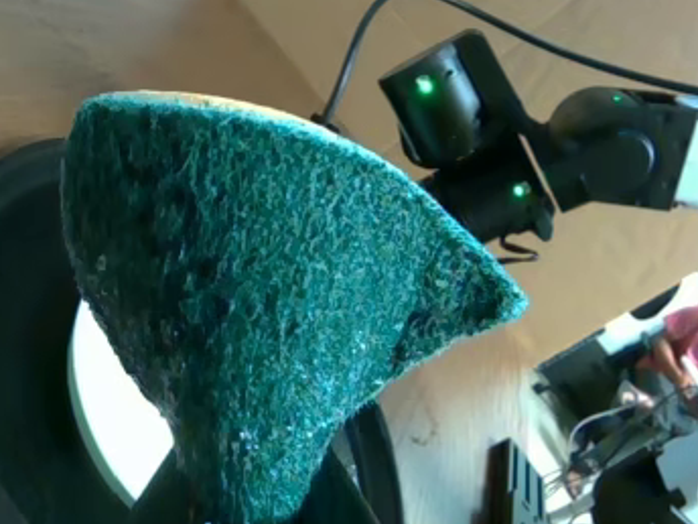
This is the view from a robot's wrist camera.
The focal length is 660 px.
1. Which one's nearer, the spot at column 214, row 468 or the spot at column 390, row 94?
1. the spot at column 390, row 94
2. the spot at column 214, row 468
2
2. The spot at column 214, row 468 from the spot at column 193, row 429, distance? In centimetres, please.
0.5 cm
3. Can you tell how far the spot at column 193, row 429 is from the camera?
1. 11.4 cm
2. 5.4 cm
3. 7.8 cm
3
4. Report the depth value at the spot at column 250, row 153.
1. 5.1 cm
2. 7.6 cm
2
5. Tell me how far into the scene the spot at column 134, row 135 sits, measured from the camera.
1. 4.4 cm
2. 13.3 cm
3. 23.0 cm
4. 7.7 cm
4
6. What depth does the camera see the spot at column 201, row 380 at?
1. 7.8 cm
2. 12.4 cm
1
